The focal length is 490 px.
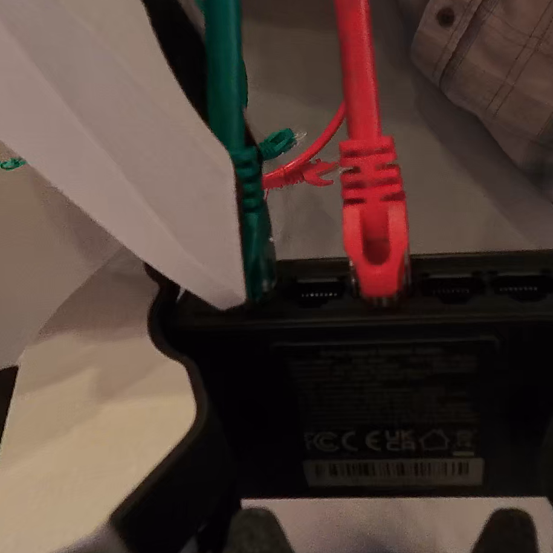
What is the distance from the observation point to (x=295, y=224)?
0.381 m

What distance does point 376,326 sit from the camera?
0.291 ft

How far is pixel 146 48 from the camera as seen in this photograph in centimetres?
6.7

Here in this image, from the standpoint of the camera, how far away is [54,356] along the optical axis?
9.4 cm

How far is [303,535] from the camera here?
14.93 inches
